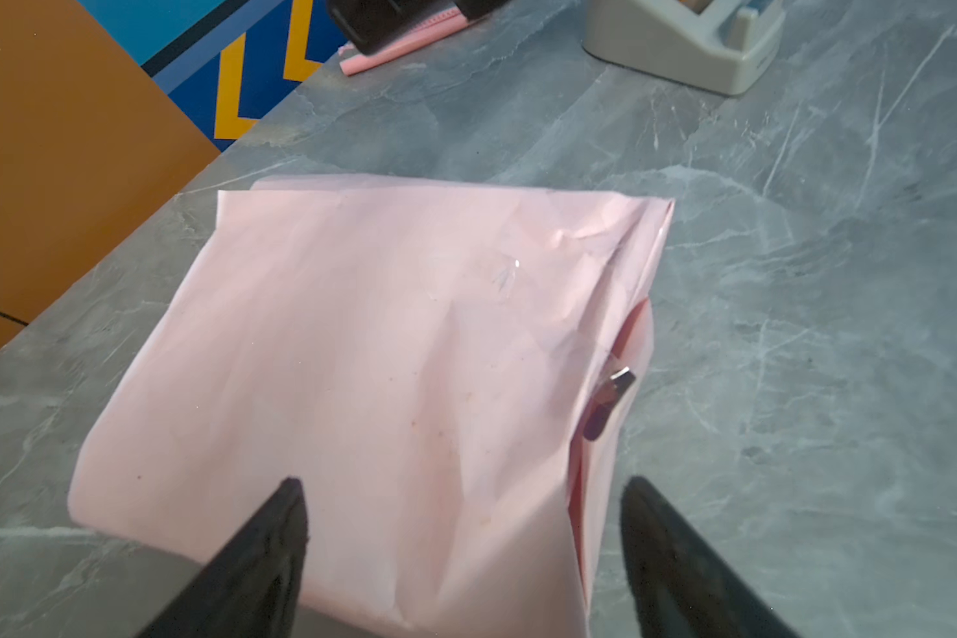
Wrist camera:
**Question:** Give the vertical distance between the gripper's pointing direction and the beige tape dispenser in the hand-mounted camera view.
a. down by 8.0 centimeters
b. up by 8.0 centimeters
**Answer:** b. up by 8.0 centimeters

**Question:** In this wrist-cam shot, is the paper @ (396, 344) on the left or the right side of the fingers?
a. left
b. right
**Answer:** a. left

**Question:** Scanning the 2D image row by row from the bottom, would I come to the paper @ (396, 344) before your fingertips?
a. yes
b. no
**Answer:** b. no

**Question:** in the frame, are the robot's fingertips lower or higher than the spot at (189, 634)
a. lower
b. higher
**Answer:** b. higher

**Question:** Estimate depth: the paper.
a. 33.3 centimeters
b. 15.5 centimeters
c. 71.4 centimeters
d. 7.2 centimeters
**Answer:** b. 15.5 centimeters

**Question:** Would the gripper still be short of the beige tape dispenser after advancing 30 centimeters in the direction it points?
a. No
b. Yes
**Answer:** a. No

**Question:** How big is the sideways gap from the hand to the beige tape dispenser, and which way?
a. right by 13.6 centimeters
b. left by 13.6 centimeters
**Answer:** a. right by 13.6 centimeters

